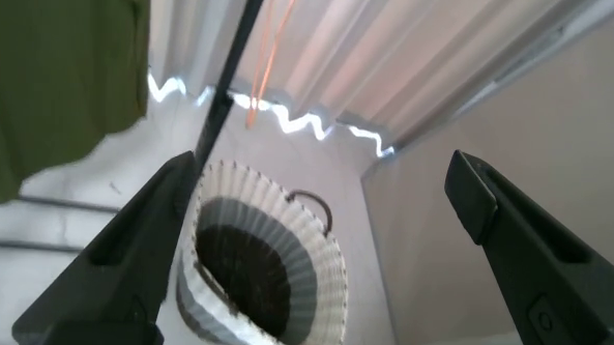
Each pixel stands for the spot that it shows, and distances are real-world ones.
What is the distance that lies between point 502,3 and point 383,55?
1.477 ft

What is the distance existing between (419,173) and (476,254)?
399mm

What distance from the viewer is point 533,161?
1.033 meters

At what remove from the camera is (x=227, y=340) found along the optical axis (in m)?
0.869

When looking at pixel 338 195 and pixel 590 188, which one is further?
pixel 338 195

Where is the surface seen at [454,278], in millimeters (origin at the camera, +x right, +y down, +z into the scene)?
(506, 365, 1168)

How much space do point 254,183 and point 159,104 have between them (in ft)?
2.491

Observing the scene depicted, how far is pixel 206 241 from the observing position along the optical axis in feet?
3.497

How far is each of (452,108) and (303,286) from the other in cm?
110.6

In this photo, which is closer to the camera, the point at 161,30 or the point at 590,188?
the point at 590,188

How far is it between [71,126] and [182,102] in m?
0.857

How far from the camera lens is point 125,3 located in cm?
52.3

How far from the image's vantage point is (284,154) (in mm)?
1562

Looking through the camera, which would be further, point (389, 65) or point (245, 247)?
point (389, 65)

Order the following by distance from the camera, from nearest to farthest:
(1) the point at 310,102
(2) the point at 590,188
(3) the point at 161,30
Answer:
(2) the point at 590,188 → (3) the point at 161,30 → (1) the point at 310,102

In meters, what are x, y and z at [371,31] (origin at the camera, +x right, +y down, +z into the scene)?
(0.245, -0.544, 1.290)

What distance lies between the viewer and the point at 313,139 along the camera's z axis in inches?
66.88

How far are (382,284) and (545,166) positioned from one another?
767 mm

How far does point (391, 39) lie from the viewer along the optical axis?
1300mm

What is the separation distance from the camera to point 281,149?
61.67 inches

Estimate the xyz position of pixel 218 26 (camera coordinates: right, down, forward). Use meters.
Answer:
(-0.316, -0.521, 1.170)

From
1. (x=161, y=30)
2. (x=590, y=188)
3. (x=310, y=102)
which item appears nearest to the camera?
(x=590, y=188)

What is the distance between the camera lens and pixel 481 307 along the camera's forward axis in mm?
1070
